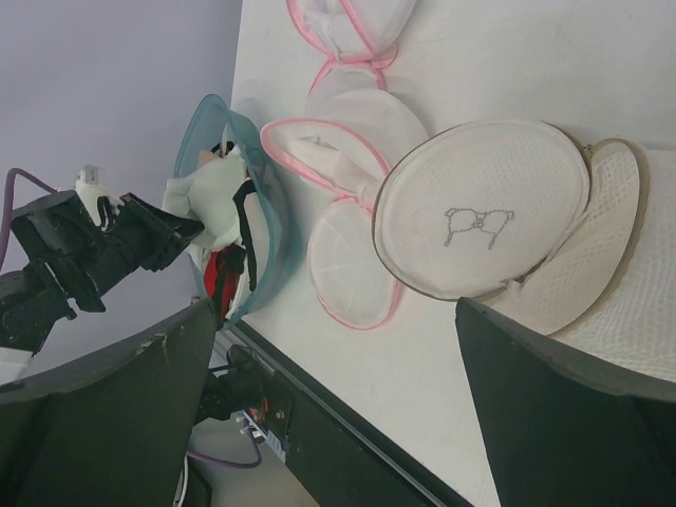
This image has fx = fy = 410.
Q: fingertips to the laundry bag seen at <355, 131>, forward component along the tool axis only? Use a full sentence.
A: Looking down the gripper's axis, the fingertips are behind the laundry bag seen at <355, 131> by 0.261 m.
Q: What's the approach distance from the fingertips to the black strap seen at <247, 187>? Use a full sentence.
A: The approach depth from the fingertips to the black strap seen at <247, 187> is about 0.339 m.
Q: Sideways, where's the black strap seen at <247, 187> compared to the fingertips? Use a full sentence.
A: The lateral move that lines the hand up with the black strap seen at <247, 187> is 0.120 m left.
Q: Left or right of the claw is the laundry bag seen at <355, 131>? Use a full sentence.
A: For alignment with the laundry bag seen at <355, 131>, the direction of travel is right.
